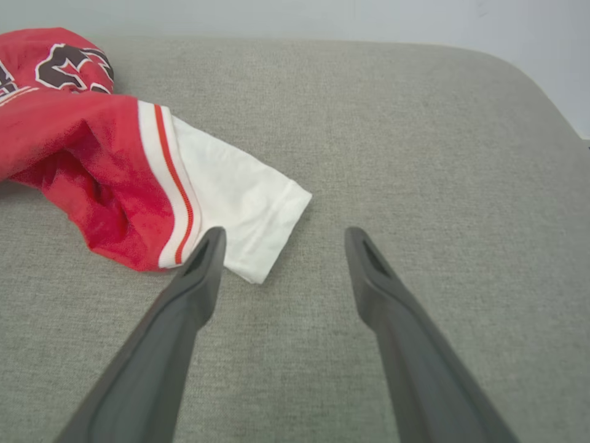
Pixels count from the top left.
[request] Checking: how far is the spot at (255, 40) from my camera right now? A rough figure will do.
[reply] Depth: 34 cm.
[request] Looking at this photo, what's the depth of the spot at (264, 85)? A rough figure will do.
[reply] The camera is 27 cm from the spot at (264, 85).
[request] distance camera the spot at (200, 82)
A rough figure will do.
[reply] Depth: 27 cm.
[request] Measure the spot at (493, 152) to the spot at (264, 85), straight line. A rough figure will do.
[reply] Approximately 20 cm.
